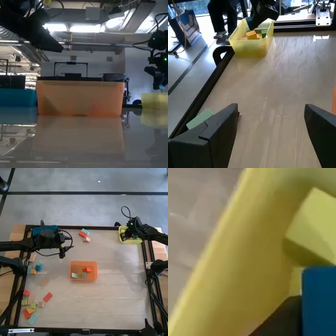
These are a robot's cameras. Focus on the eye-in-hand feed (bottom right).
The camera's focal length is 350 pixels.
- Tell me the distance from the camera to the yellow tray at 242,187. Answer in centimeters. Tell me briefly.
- Maybe 13.6 centimetres.
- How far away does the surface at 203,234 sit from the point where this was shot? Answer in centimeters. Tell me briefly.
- About 20.3 centimetres from the camera.
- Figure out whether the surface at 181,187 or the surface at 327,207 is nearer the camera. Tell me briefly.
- The surface at 327,207 is the nearer one.
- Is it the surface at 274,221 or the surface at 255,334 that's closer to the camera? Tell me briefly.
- The surface at 255,334 is nearer.
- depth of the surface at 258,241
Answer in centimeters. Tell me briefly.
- I'd estimate 17.5 centimetres.
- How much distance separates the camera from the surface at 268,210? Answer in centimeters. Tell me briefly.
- Somewhere near 17.2 centimetres.
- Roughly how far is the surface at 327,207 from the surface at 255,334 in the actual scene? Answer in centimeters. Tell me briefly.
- That's roughly 10.1 centimetres.
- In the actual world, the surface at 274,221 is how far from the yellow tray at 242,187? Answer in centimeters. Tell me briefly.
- Straight line: 4.2 centimetres.
